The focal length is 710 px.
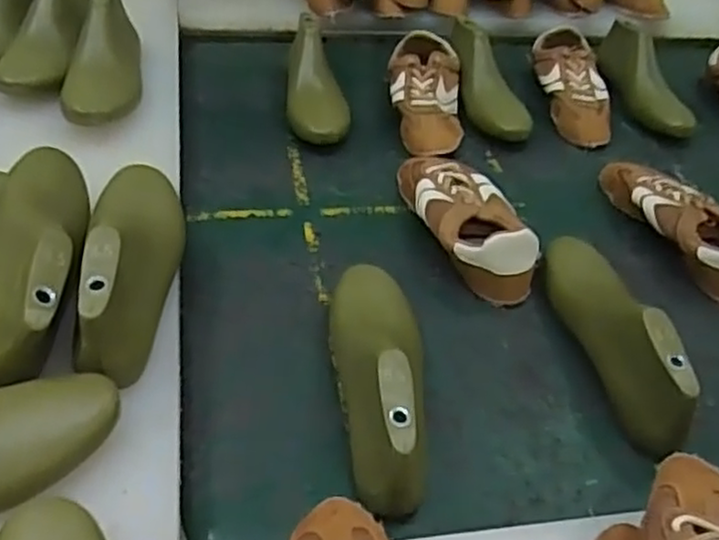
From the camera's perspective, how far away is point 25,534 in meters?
0.422

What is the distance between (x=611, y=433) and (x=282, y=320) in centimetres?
31.7

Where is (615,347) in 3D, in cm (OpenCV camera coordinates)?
(22.9, 7.0, 63.2)

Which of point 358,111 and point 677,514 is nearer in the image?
point 677,514

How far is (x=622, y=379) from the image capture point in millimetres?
624

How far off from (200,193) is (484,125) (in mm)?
399

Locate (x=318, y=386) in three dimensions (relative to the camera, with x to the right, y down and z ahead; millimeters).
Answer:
(-36, 104, 630)

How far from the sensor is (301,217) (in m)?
0.806

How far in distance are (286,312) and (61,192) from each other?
9.26 inches

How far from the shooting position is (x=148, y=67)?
920 mm

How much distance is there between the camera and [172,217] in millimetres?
672

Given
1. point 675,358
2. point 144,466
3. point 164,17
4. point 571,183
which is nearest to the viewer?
point 144,466

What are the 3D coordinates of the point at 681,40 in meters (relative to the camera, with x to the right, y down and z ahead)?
(0.560, -0.400, 1.231)

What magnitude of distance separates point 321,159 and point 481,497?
0.488 m

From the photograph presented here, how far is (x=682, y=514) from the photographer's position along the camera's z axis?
1.390 feet

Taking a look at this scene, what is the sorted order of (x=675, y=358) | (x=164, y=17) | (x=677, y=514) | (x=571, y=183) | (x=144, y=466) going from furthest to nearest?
(x=164, y=17) → (x=571, y=183) → (x=675, y=358) → (x=144, y=466) → (x=677, y=514)

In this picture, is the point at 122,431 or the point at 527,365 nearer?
the point at 122,431

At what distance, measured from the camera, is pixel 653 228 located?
2.623 ft

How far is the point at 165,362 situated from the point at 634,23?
94.7cm

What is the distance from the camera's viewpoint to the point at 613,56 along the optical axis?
3.713 ft

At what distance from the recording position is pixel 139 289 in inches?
22.25

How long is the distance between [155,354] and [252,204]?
27.3 cm

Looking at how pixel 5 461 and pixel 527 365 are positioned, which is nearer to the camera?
pixel 5 461
